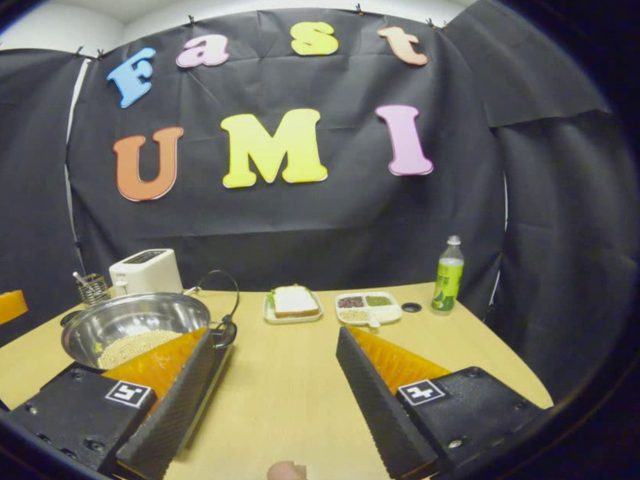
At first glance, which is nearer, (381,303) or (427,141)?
(381,303)

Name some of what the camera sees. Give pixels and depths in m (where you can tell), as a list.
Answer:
- wooden table (493, 354)
- drink bottle (447, 285): 0.515 m
- sandwich plate (292, 304): 0.594 m

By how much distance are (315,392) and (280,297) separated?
0.337 metres

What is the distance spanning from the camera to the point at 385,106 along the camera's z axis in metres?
0.763

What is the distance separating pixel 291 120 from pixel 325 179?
27.2cm

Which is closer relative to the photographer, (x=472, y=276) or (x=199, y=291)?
(x=199, y=291)

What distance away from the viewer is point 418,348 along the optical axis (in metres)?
0.427

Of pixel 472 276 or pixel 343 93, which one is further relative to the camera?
pixel 472 276

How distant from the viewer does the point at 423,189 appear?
0.820m

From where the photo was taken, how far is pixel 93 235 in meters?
0.681

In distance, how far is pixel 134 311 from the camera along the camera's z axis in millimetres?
383

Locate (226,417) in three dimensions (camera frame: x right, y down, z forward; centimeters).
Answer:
(-11.2, 28.4, 24.5)

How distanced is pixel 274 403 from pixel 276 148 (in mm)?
809

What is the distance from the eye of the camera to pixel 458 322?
48.8cm

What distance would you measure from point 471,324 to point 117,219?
3.874 feet

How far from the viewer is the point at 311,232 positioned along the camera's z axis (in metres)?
0.833

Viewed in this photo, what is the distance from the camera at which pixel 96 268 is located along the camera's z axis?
696mm

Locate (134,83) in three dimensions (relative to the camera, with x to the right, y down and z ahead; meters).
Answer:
(-0.732, -0.764, 0.617)
